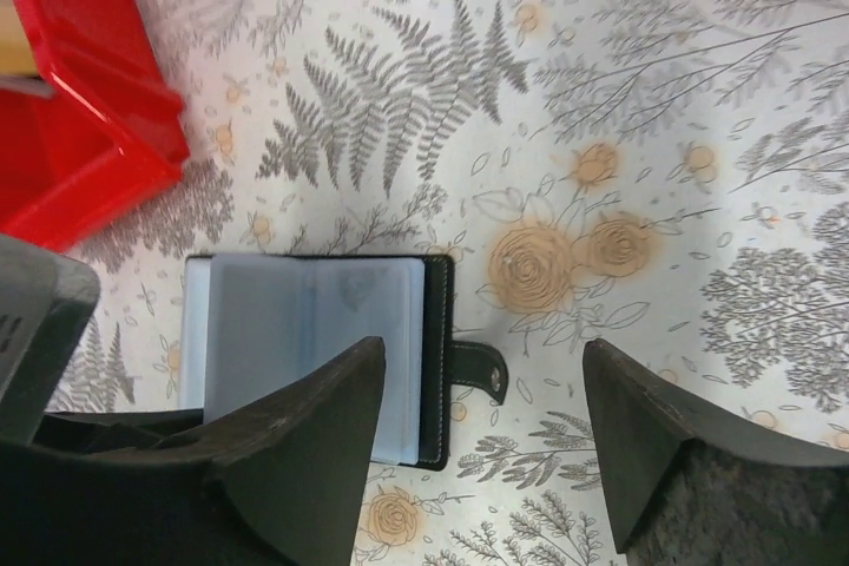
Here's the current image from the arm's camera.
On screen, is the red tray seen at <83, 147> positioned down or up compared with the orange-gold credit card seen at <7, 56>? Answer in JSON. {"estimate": "down"}
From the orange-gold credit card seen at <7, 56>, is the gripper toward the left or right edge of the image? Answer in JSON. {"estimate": "right"}
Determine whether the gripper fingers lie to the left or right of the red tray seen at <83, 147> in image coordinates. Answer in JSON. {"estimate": "right"}
